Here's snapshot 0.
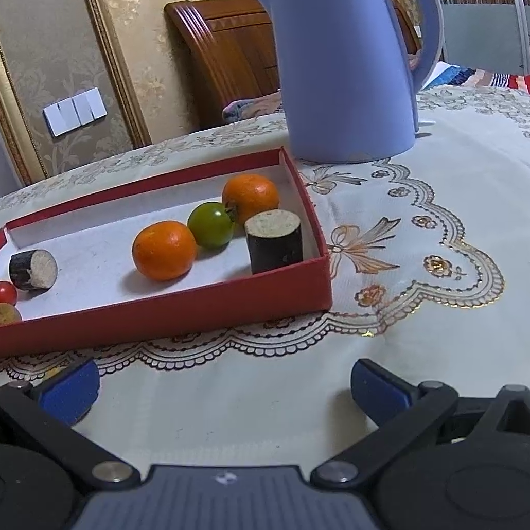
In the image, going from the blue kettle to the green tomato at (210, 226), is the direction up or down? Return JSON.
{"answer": "down"}

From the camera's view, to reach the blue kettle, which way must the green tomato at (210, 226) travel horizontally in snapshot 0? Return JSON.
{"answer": "right"}

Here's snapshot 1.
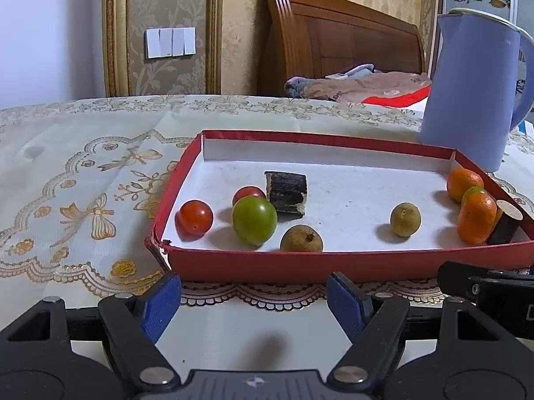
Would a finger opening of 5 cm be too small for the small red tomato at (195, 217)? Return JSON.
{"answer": false}

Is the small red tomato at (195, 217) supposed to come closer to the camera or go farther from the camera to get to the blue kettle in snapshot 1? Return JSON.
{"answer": "farther"}

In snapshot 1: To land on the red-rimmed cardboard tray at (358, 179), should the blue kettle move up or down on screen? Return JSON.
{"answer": "down"}

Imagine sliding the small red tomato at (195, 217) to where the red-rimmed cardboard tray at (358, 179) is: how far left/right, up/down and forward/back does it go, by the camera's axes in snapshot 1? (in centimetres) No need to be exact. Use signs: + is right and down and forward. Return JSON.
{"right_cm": 16, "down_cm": -3, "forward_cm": 10}

